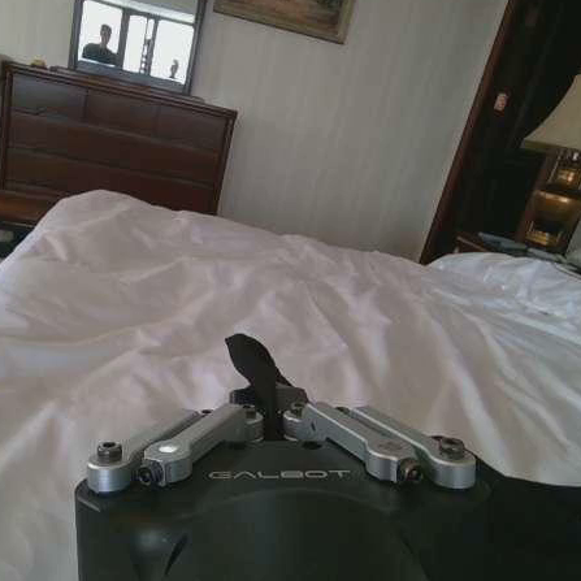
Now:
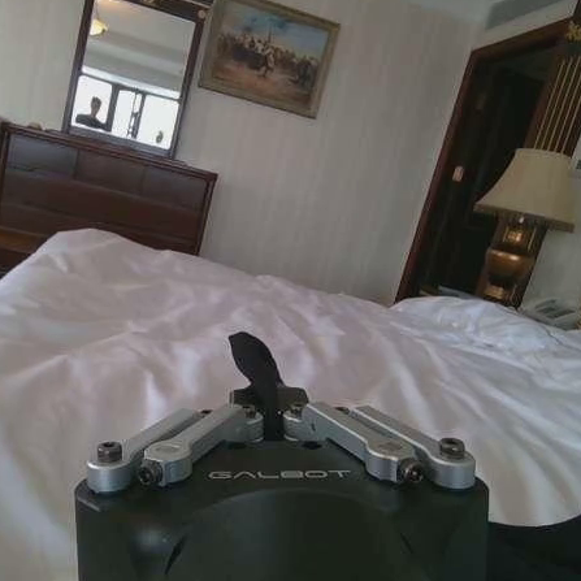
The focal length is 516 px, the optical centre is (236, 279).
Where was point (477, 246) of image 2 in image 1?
[518, 184]
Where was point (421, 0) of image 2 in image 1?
out of view
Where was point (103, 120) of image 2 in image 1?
[114, 49]
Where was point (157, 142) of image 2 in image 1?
[173, 73]
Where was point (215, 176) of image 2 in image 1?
[234, 113]
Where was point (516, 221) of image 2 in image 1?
[569, 158]
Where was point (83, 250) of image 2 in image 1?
[87, 225]
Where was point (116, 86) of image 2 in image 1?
[126, 11]
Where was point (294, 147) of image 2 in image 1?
[320, 77]
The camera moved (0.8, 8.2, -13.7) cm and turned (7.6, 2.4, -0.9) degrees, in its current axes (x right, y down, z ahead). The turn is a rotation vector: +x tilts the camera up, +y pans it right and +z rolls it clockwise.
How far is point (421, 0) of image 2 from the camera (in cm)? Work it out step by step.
Same point in image 1: out of view, so can't triangulate
Depth: about 336.4 cm
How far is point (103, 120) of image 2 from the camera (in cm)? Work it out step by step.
Same point in image 1: (114, 49)
Lens distortion: small
Without the rotation = (114, 49) rotated by (-7.6, -2.4, 0.9) degrees = (100, 123)
Shift in x = 100 - 103 = -3 px, too small to triangulate
Depth: about 315.5 cm
